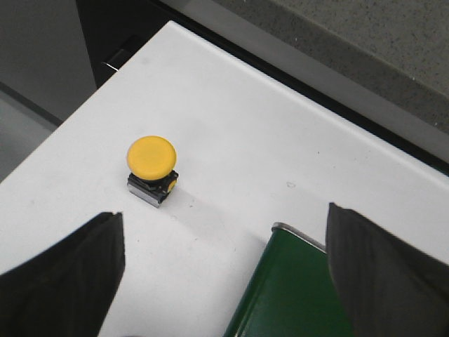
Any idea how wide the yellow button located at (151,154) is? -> It measures about 4 centimetres.
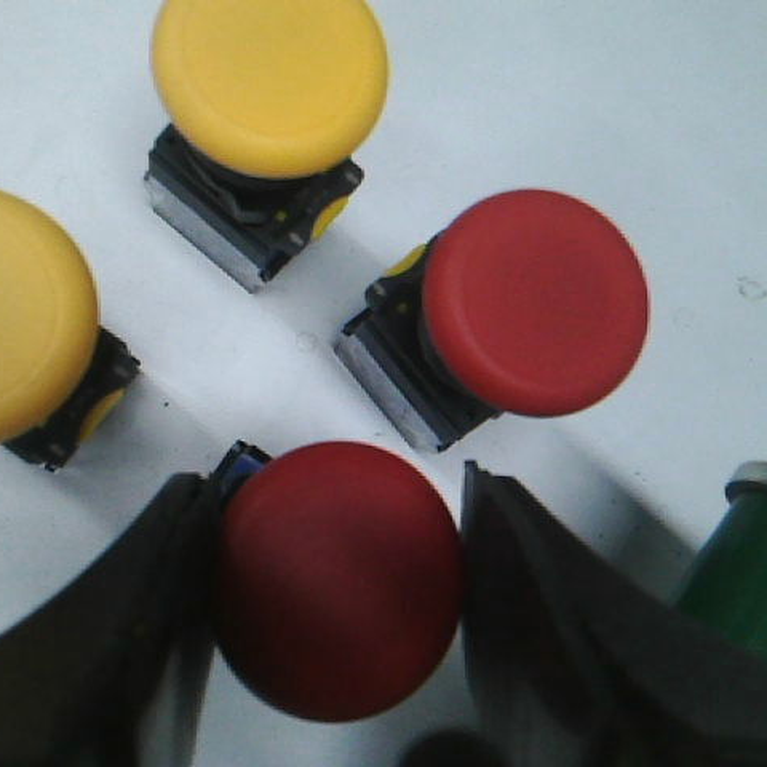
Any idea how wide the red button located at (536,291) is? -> It measures about 4 centimetres.
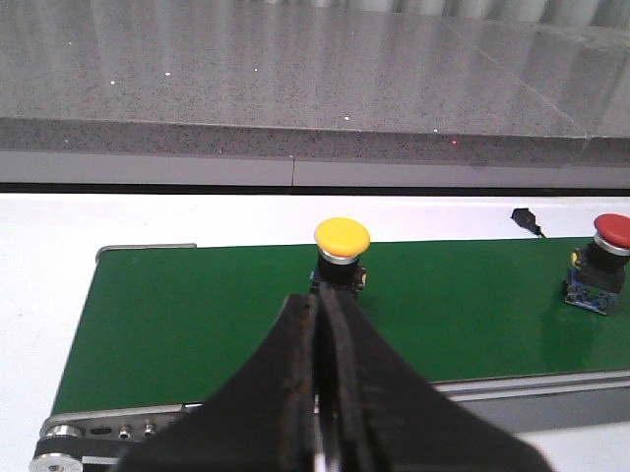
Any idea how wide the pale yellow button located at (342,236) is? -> It measures about 4 centimetres.
